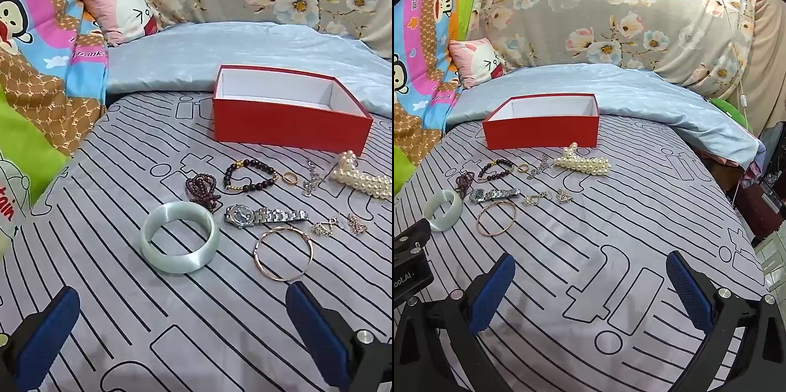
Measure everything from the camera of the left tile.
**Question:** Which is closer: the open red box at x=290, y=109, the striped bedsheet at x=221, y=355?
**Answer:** the striped bedsheet

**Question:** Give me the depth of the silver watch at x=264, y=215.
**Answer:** 248 mm

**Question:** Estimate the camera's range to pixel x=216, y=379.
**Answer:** 144 mm

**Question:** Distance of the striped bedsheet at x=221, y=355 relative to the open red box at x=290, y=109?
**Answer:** 286 mm

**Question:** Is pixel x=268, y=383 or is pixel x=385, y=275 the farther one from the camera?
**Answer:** pixel x=385, y=275

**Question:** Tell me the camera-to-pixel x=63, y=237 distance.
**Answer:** 239 mm

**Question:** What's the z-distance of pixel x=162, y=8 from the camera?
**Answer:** 976 mm

